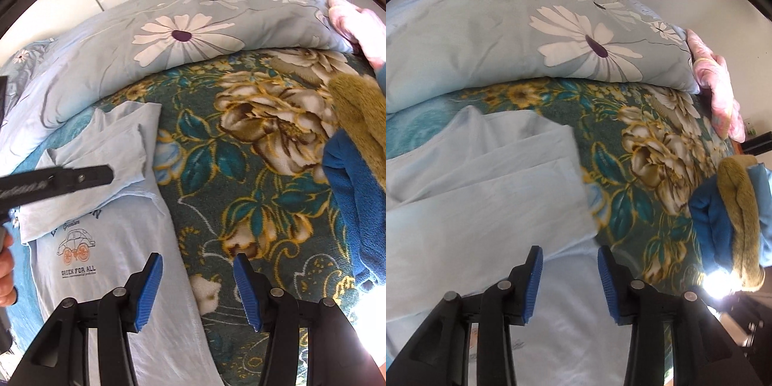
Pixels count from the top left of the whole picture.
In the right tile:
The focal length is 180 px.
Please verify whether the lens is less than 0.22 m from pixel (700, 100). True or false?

false

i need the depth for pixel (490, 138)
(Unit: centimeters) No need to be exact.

The depth is 17 cm.

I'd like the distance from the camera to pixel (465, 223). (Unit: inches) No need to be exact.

Roughly 6 in from the viewpoint.

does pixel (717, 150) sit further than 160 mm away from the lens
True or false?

true

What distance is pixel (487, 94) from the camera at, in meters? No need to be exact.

Pixel (487, 94) sits about 0.18 m away.

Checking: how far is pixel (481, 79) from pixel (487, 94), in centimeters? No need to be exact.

About 3 cm.

